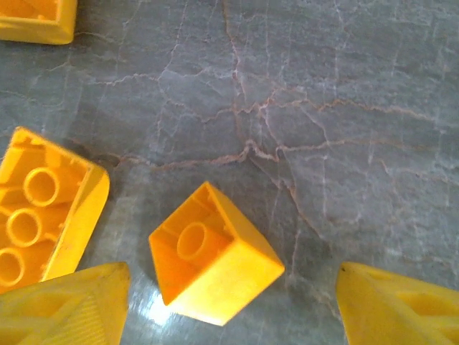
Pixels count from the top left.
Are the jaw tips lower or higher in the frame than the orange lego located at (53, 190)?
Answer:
Lower.
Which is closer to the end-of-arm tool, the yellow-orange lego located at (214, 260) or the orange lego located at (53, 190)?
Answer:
The yellow-orange lego.
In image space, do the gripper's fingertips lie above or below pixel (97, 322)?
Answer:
Above.
